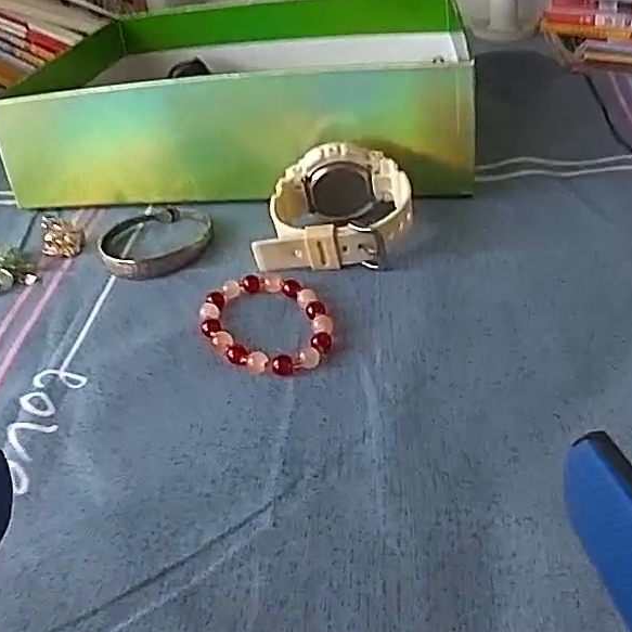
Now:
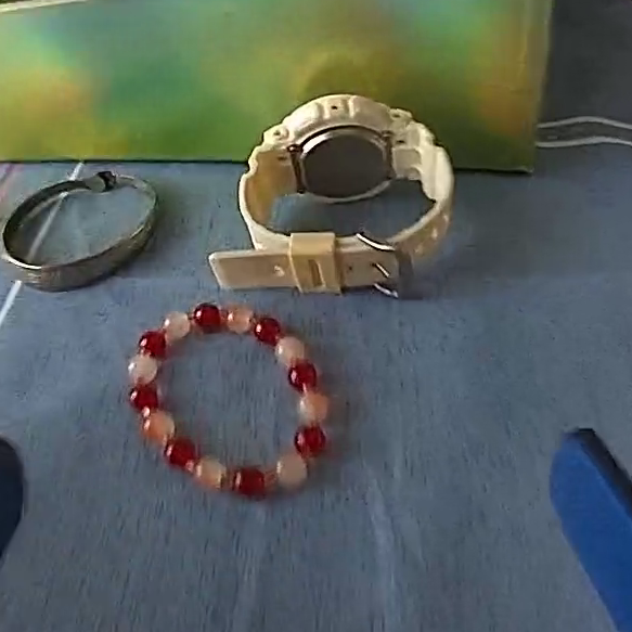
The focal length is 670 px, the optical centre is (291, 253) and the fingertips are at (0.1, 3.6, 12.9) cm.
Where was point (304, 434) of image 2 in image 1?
[317, 338]
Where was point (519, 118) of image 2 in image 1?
[461, 154]
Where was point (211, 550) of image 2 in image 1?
[259, 405]
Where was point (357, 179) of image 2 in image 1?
[349, 203]
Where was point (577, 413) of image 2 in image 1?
[497, 327]
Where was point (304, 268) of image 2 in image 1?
[314, 248]
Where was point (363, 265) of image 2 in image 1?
[353, 246]
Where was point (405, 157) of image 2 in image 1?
[381, 183]
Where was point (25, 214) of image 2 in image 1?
[114, 234]
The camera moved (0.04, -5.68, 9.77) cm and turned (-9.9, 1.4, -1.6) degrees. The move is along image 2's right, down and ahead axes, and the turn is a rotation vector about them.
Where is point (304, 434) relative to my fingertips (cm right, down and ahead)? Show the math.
Same point in image 1: (317, 338)
Lens distortion: small
Corrected for the turn = (317, 338) rotated by (9.9, -1.4, 1.6) degrees = (300, 222)
Shift in y = 222 - 434 = -212 px
Pixels from centre = 222 - 253 = -31 px
Depth = (focal length * move down - pixels from centre * move ahead) / shift = (670 * (-5.68) - (-31) * 9.77) / (-212) = (-3805.6 - (-302.87)) / (-212) = -3502.73 / (-212) = 16.5 cm
Right of the camera = (x - centre x) * depth / focal length = (304 - 291) * 16.5 / 670 = 0.3 cm
Down from the camera = (y - centre y) * depth / focal length = (434 - 253) * 16.5 / 670 = 4.5 cm
From the fingertips = (right, down, depth) - fingertips = (0.3, 4.5, 16.5) - (0.1, 3.6, 12.9) = (0.2, 0.9, 3.6) cm
If I closed now, would that point be between the fingertips? no
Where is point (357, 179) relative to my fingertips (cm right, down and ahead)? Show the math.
Same point in image 1: (349, 203)
Lens distortion: small
Corrected for the turn = (349, 203) rotated by (9.9, -1.4, 1.6) degrees = (337, 86)
Shift in y = 86 - 179 = -93 px
Pixels from centre = 86 - 253 = -167 px
Depth = (focal length * move down - pixels from centre * move ahead) / shift = (670 * (-5.68) - (-167) * 9.77) / (-93) = (-3805.6 - (-1631.59)) / (-93) = -2174.01 / (-93) = 23.4 cm
Right of the camera = (x - centre x) * depth / focal length = (357 - 291) * 23.4 / 670 = 2.3 cm
Down from the camera = (y - centre y) * depth / focal length = (179 - 253) * 23.4 / 670 = -2.6 cm
From the fingertips = (right, down, depth) - fingertips = (2.3, -2.6, 23.4) - (0.1, 3.6, 12.9) = (2.2, -6.2, 10.5) cm
If I closed now, would that point be between the fingertips? no
